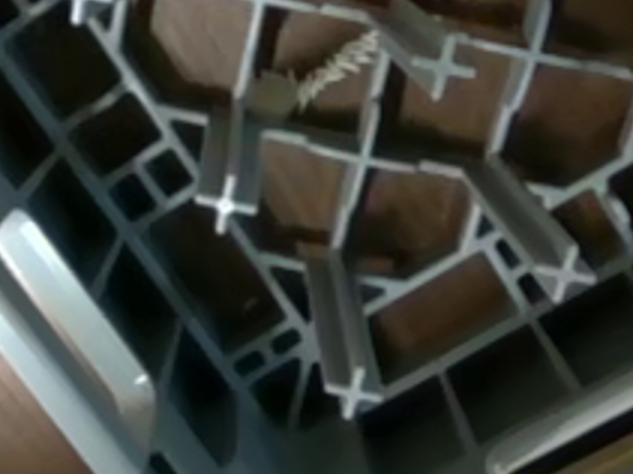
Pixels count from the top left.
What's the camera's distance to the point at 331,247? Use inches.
11.6 in.

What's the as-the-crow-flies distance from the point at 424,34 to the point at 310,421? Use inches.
5.4 in.

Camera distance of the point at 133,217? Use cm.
28.8 cm.

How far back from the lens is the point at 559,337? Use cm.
29.6 cm.

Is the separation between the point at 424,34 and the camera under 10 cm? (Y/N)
N.

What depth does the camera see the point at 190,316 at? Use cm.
29.9 cm.

